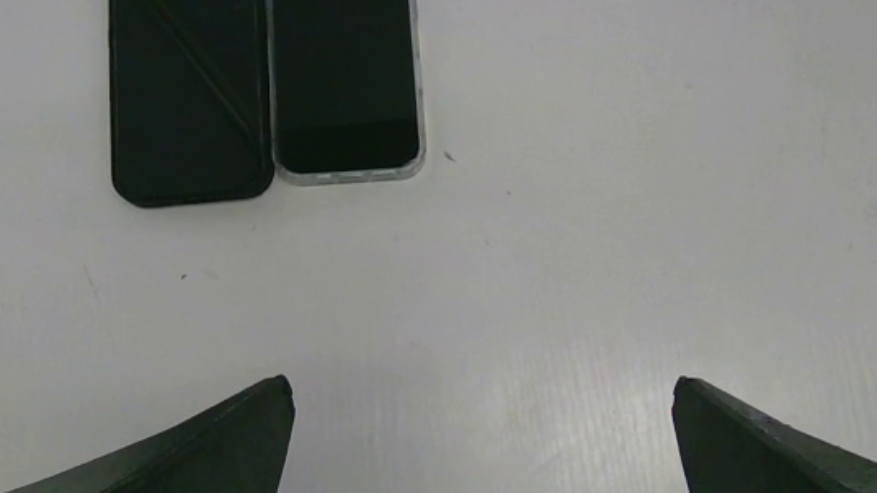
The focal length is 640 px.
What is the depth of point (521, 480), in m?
0.301
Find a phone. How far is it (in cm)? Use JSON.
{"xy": [345, 80], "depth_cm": 32.0}
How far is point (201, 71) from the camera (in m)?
0.314
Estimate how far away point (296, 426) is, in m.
0.299
